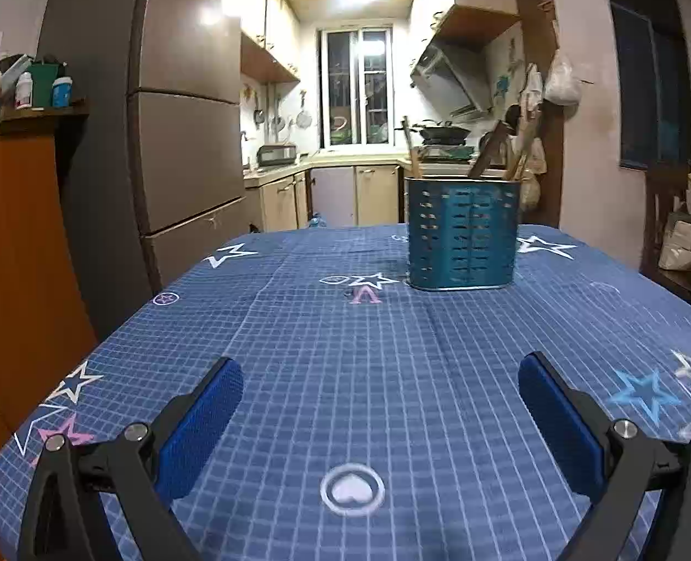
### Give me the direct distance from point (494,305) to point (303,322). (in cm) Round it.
22 cm

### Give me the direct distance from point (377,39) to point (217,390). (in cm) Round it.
380 cm

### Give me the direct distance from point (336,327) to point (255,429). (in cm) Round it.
15 cm

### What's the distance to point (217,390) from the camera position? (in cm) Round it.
10 cm

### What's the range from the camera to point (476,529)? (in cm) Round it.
13 cm

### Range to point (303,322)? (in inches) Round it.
14 in

